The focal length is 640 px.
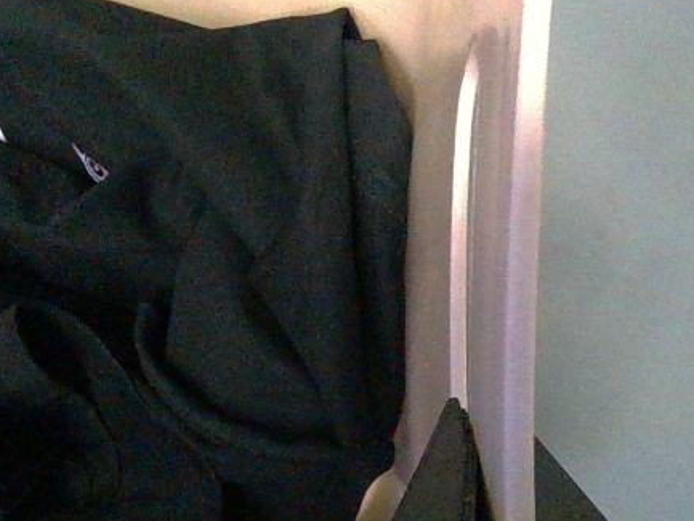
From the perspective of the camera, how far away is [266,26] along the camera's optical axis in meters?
0.21

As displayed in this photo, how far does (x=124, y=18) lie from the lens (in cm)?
22.3

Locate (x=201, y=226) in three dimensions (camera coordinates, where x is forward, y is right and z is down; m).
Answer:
(0.203, -0.045, -0.010)

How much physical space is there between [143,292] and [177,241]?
0.074ft

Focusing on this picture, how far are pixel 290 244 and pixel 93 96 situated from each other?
9.0 centimetres

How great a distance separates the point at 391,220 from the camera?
18.9cm

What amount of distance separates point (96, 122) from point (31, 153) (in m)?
0.03

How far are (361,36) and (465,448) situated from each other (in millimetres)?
161

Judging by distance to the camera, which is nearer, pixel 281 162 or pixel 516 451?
pixel 516 451

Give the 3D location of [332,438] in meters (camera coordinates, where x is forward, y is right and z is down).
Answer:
(0.194, -0.004, 0.054)

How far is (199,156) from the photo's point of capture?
19.8cm

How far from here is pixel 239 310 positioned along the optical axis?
0.20 metres

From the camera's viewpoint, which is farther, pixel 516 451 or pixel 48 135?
pixel 48 135

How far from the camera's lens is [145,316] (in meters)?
0.21

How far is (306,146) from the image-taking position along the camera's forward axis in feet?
0.63

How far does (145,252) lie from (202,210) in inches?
1.00

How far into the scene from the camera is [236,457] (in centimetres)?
20.1

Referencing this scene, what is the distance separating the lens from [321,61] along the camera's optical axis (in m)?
0.20

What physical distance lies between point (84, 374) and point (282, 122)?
10.2cm

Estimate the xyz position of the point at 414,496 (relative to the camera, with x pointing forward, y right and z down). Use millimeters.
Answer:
(74, 8, 28)

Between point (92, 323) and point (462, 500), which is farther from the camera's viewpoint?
point (92, 323)
